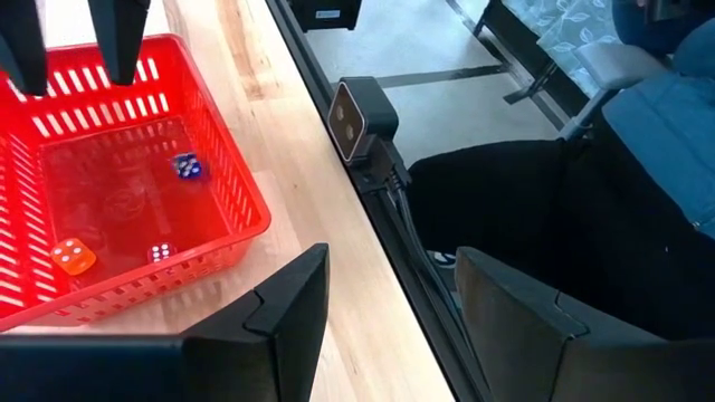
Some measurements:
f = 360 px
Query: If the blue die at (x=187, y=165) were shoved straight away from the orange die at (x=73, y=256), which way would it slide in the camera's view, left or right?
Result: right
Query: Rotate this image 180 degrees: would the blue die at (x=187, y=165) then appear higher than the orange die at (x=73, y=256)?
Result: no
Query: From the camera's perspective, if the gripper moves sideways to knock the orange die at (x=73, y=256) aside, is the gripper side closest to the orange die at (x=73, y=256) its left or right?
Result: left
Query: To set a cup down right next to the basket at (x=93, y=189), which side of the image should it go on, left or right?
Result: left
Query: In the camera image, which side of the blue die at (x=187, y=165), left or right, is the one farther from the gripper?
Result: left
